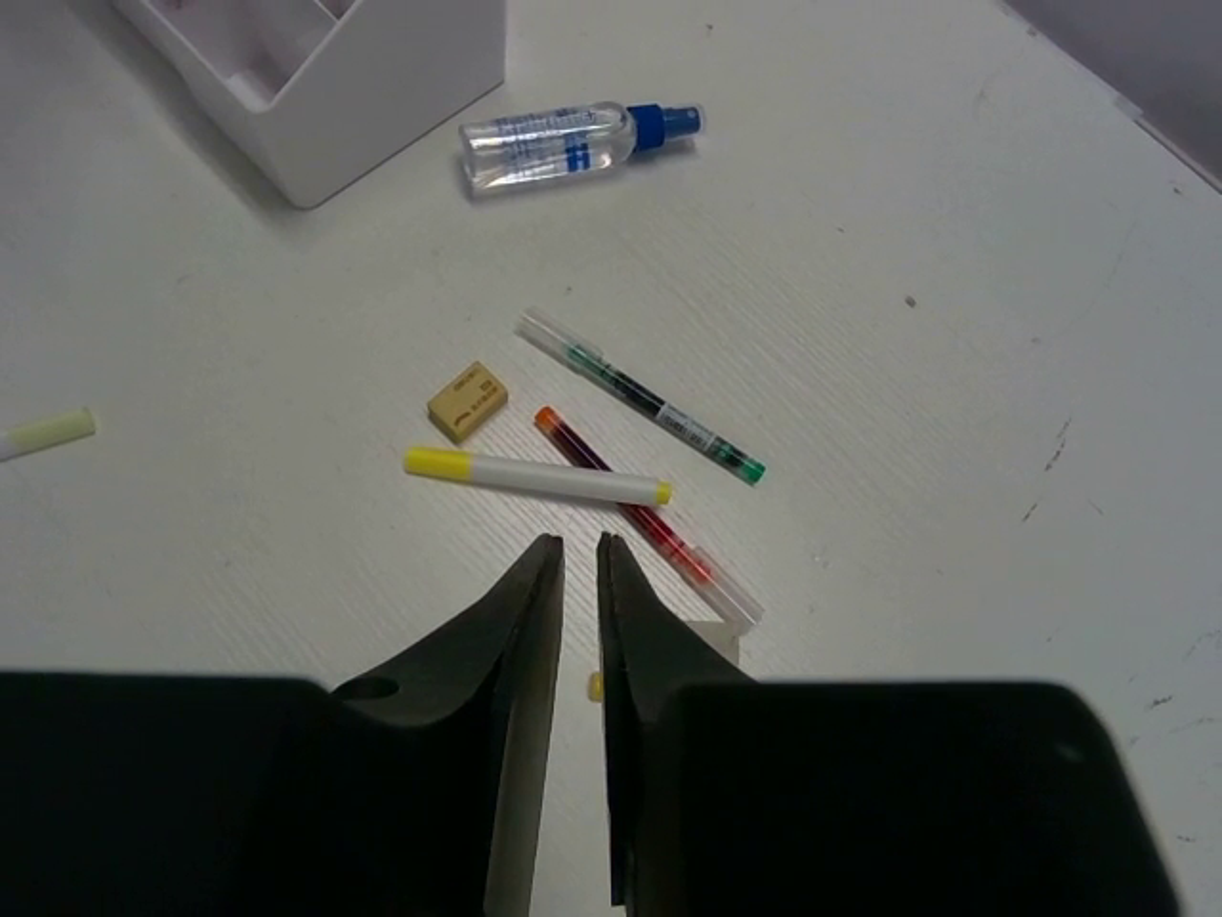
The tan eraser is at a depth of 35 cm.
The yellow marker near [434, 463] has a depth from the camera of 34 cm.
The vector from the tan eraser near [461, 409] to the yellow marker near [434, 463] has a length of 3 cm.
